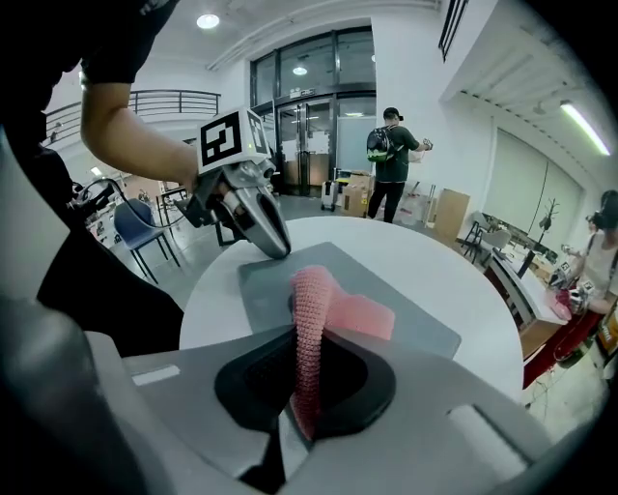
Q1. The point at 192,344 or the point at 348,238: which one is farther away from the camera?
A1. the point at 348,238

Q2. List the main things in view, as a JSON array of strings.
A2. ["pink cloth", "grey mat", "round white table", "gripper with marker cube", "blue chair", "glass doors", "cardboard boxes", "person with backpack", "ceiling lights"]

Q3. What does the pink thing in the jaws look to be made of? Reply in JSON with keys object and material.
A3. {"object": "pink thing in the jaws", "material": "textured fabric"}

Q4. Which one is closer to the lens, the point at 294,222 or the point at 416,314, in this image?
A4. the point at 416,314

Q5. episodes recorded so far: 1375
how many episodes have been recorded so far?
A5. 1375 episodes

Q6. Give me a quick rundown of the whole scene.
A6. A gripper in the foreground is holding a pink textured cloth over a grey mat on a round white table. A second handheld gripper with a black-and-white marker cube comes in from the left, held by someone in dark clothes. Behind the table is a bright room with glass doors, chairs, boxes and other people standing around.

